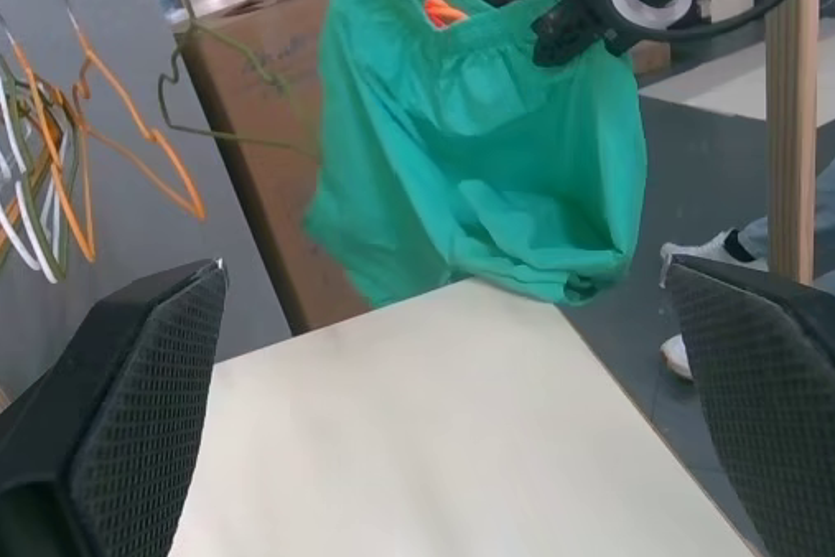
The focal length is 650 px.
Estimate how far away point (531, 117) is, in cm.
51.6
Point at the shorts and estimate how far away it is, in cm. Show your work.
Location: (486, 144)
Opposite edges: (322, 118), (646, 146)
Apparent size = sqrt((646 - 322)^2 + (146 - 118)^2) = 325 px
True size: about 27.7 cm
Distance = focal length * true size / apparent size = 650 * 27.7 / 325 = 55.4 cm
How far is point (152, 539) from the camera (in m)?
0.07
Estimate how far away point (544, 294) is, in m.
0.49
